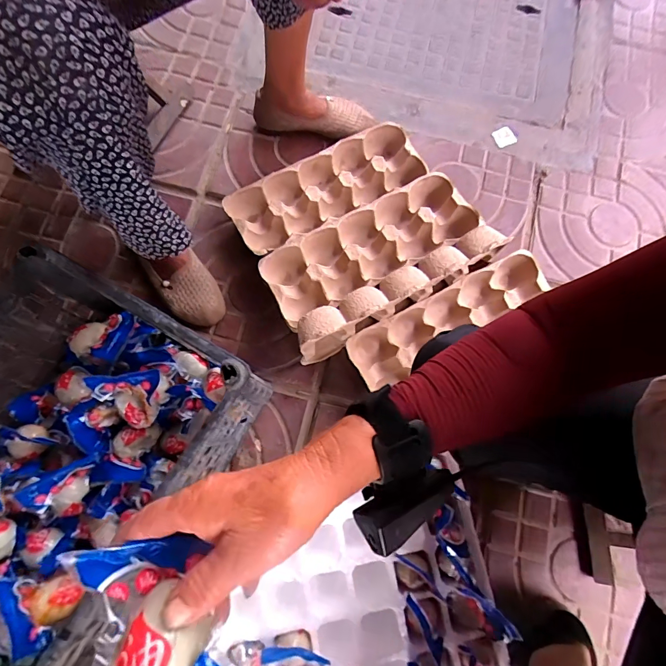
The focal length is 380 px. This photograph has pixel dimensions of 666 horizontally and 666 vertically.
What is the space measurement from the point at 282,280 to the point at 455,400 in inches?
18.39

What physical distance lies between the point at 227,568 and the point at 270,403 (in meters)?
0.44

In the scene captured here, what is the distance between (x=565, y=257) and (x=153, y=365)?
0.72 m

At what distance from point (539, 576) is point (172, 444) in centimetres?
59.2

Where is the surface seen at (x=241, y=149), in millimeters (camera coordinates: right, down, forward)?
(-179, -361, 751)

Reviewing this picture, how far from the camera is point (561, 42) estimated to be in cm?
83.4

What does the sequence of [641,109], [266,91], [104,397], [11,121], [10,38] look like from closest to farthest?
[10,38] < [11,121] < [104,397] < [266,91] < [641,109]

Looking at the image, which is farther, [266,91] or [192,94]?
[192,94]

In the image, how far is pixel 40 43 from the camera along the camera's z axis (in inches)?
10.28

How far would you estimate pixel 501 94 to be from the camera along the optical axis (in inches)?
30.55

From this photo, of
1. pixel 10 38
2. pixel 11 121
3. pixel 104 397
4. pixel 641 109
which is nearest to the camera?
pixel 10 38

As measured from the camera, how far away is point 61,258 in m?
0.44

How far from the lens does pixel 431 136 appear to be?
740 millimetres

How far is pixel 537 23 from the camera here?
0.82 m

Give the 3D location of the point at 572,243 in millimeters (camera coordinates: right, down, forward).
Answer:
(445, -167, 711)

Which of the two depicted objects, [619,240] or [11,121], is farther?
[619,240]

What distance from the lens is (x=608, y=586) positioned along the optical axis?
0.58m

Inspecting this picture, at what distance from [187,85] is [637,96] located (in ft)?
3.04

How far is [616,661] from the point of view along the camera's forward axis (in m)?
0.56

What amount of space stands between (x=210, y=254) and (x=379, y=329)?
0.33 metres

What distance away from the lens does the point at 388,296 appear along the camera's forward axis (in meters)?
0.55

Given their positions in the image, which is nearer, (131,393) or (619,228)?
(131,393)

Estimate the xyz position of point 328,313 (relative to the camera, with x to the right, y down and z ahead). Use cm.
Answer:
(-0.6, -2.8, 54.6)
